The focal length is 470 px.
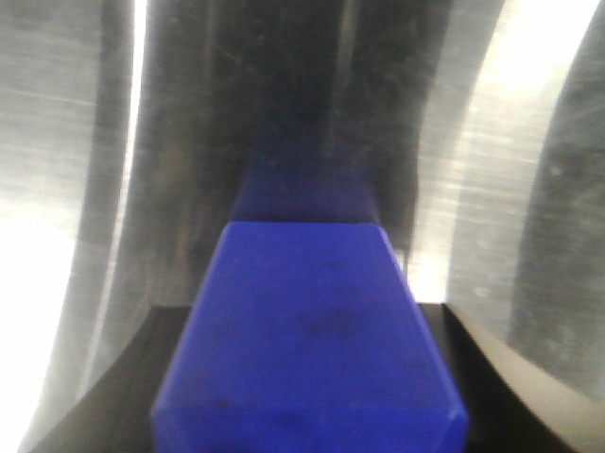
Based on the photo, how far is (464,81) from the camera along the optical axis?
0.123 m

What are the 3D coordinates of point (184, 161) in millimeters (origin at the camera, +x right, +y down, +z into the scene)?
(-33, -14, 128)

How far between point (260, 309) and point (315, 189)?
5.7 cm

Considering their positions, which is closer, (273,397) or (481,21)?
(273,397)

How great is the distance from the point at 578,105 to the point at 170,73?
10.9 cm

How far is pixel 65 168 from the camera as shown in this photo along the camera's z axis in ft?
0.419

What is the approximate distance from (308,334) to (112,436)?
3.2 centimetres

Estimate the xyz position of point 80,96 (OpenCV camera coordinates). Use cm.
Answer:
(-5.8, -3.0, 12.1)

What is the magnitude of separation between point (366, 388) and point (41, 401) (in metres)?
0.133

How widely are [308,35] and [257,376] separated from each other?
8.7 centimetres

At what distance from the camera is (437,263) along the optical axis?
0.463 feet

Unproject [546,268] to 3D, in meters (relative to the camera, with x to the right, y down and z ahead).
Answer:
(0.073, 0.018, 0.142)

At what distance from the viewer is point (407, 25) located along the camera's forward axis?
0.119 metres

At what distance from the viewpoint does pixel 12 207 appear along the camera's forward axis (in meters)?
0.132

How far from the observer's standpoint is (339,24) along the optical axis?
0.118m

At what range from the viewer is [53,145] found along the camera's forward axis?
4.94 inches

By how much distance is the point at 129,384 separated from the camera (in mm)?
79

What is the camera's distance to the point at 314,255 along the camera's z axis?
0.106 metres

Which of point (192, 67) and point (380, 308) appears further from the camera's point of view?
point (192, 67)

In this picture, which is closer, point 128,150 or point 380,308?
point 380,308
